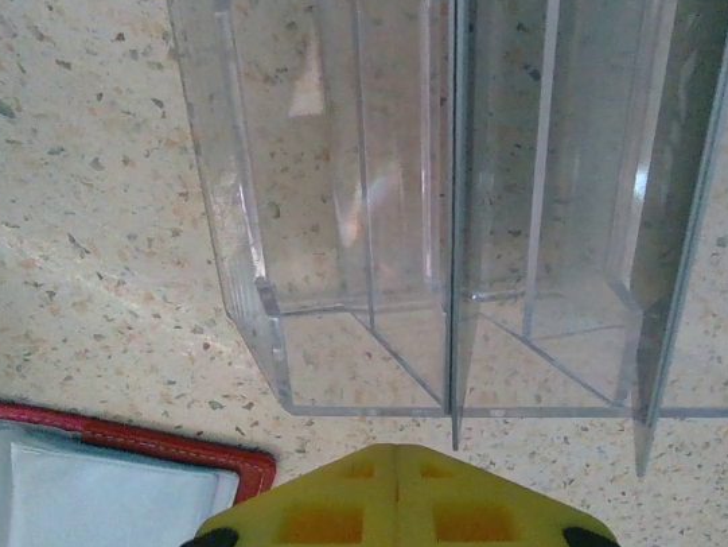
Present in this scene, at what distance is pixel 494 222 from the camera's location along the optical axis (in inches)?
5.61

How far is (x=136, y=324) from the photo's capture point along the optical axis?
0.484ft

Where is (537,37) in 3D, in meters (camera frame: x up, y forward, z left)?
(0.056, 0.123, -0.042)

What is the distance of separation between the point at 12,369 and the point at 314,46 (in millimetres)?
121

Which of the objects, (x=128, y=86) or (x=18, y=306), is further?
(x=18, y=306)

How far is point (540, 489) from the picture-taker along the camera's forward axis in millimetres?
189

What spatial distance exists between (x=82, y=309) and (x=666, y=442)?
0.645ft

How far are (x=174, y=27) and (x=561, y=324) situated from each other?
12.9 centimetres

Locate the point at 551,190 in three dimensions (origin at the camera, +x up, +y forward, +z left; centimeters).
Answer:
(2.2, 14.0, -5.1)

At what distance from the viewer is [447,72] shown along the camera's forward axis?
0.13 m

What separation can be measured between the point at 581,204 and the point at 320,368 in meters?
0.09

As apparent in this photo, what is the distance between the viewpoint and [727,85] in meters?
0.13

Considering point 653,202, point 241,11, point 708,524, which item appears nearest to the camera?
point 241,11

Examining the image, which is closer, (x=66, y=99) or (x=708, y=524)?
(x=66, y=99)

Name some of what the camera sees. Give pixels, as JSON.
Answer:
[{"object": "clear plastic box", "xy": [361, 216]}]

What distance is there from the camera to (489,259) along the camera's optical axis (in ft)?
0.48

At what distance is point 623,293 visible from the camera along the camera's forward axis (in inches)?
6.05

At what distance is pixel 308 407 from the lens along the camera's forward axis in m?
0.16
